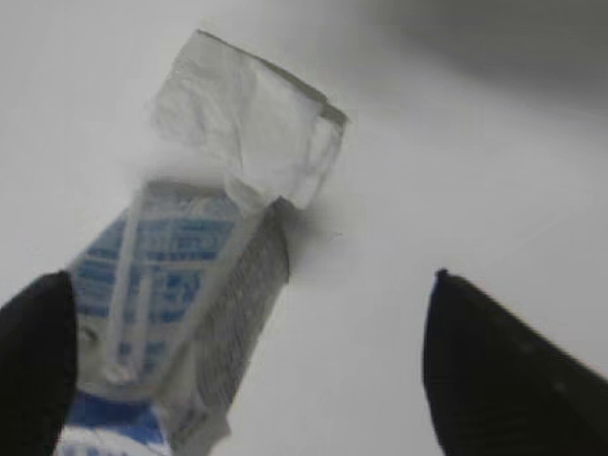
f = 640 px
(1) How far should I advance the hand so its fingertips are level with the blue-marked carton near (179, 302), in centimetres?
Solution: 7.4 cm
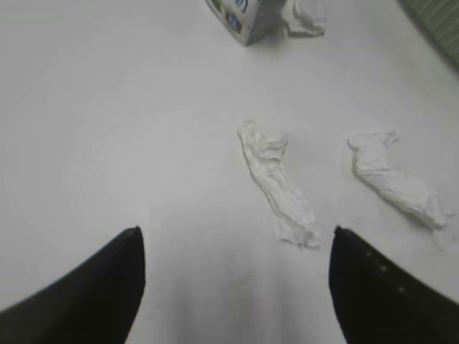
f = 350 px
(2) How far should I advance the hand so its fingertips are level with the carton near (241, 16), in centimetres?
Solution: 22.9 cm
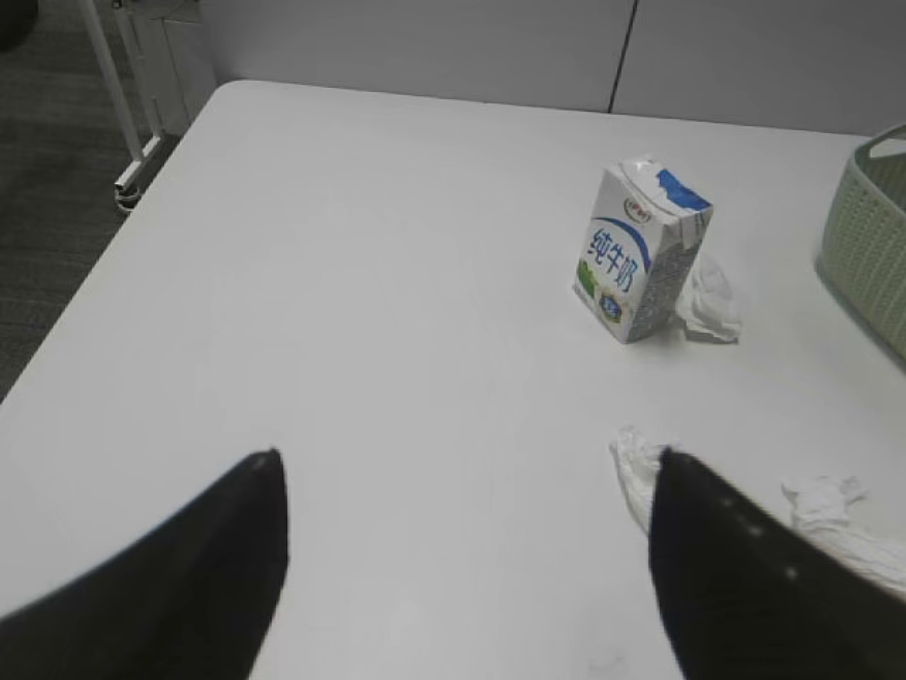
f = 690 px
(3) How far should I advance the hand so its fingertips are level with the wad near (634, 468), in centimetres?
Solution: 25.5 cm
